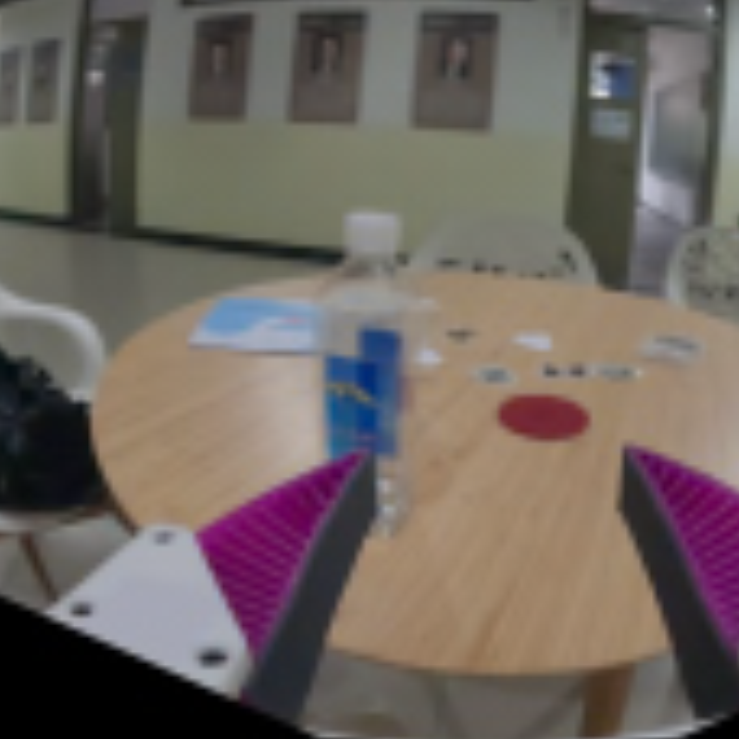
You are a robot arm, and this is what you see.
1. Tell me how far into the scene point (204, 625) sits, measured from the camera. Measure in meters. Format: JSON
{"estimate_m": 0.223}
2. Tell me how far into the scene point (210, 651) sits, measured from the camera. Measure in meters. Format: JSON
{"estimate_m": 0.216}
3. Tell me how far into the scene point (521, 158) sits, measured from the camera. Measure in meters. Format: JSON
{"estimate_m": 4.609}
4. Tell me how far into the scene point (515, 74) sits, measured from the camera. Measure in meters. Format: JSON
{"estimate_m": 4.368}
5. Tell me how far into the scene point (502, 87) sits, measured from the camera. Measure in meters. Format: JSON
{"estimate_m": 4.433}
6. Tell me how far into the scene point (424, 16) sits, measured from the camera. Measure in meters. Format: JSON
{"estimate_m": 4.346}
